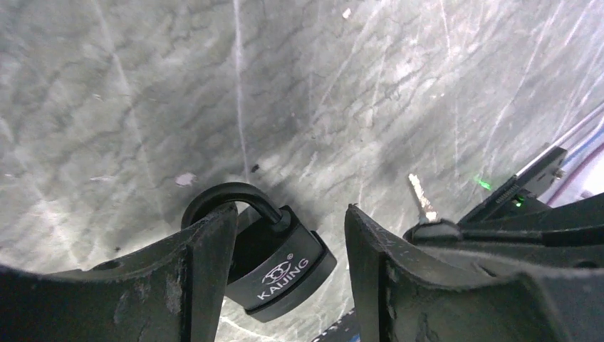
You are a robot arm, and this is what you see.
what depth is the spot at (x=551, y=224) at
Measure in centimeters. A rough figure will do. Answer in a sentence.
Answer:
Seen from the camera, the spot at (x=551, y=224) lies at a depth of 16 centimeters.
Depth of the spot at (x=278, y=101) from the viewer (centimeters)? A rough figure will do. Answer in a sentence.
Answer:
Along the camera's viewing axis, the spot at (x=278, y=101) is 13 centimeters out.
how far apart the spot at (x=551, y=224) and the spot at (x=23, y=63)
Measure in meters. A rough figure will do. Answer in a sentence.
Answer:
From the spot at (x=551, y=224) to the spot at (x=23, y=63) it is 0.23 meters.
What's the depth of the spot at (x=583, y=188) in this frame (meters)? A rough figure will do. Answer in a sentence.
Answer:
Along the camera's viewing axis, the spot at (x=583, y=188) is 0.50 meters out.
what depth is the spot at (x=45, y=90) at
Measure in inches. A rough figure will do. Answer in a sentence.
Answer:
The range from the camera to the spot at (x=45, y=90) is 4 inches.
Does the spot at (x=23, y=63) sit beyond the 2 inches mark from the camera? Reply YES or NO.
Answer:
YES
